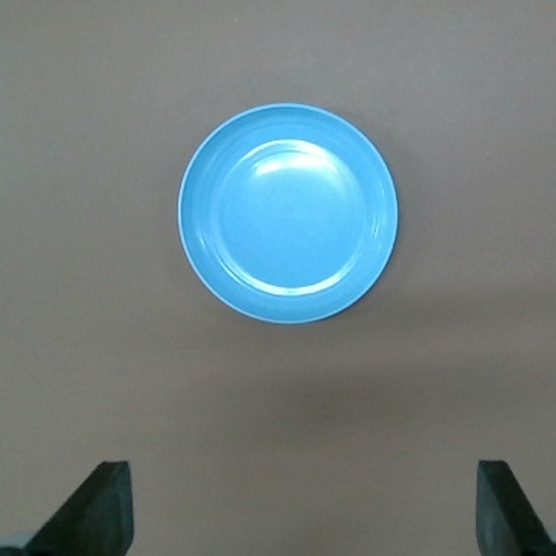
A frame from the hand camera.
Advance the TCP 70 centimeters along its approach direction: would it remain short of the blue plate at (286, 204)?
No.
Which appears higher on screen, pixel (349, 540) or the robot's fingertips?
The robot's fingertips.
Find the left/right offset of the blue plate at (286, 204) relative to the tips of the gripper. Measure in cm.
Left 4.3 centimeters.
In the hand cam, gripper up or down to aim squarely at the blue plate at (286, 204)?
Up.
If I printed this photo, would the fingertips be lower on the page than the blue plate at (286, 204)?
Yes.
